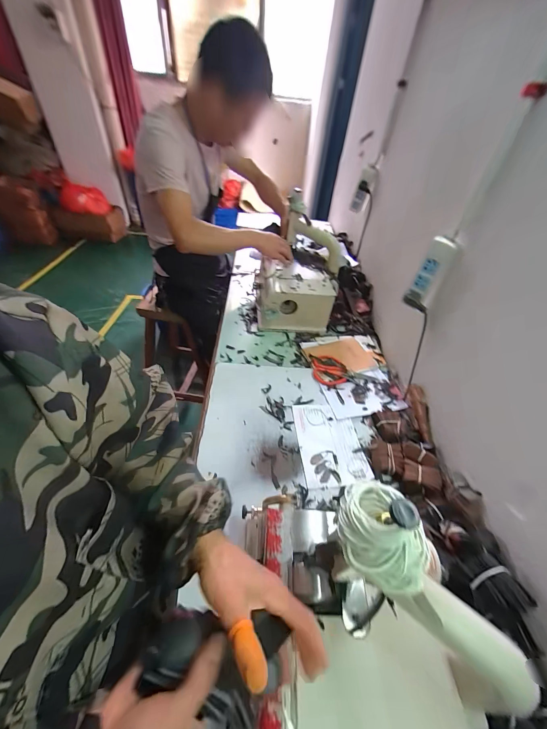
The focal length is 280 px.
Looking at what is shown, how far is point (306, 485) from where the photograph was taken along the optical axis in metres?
0.59

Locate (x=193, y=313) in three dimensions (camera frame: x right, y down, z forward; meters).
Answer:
(-0.314, -0.202, 1.098)

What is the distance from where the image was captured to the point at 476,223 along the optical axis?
0.62 m

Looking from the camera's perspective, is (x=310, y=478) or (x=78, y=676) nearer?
(x=78, y=676)

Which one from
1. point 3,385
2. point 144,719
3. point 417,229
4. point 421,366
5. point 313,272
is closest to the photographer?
point 3,385

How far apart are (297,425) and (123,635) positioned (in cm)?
47.9

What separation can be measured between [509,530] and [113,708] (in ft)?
1.89

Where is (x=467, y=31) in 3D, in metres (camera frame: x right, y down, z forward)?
(0.461, -0.793, 0.665)

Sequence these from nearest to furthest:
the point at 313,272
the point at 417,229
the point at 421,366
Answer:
the point at 421,366
the point at 313,272
the point at 417,229

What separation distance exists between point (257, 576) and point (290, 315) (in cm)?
75.6

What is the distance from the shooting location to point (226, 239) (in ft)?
2.74

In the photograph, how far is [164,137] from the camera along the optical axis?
0.70 meters

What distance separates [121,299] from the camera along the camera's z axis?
2.37 m

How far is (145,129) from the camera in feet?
2.28

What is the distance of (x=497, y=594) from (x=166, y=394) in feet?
1.74

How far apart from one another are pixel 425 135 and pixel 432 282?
0.65m

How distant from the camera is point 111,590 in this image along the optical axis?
24.6 centimetres

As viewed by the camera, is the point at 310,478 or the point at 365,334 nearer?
the point at 310,478

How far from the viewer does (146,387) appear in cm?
31.6

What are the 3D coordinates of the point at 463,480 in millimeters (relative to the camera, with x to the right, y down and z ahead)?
(372, 227, 546)

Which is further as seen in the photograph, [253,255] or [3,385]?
[253,255]

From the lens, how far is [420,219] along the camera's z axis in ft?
4.18

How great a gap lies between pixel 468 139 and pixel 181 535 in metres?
1.35
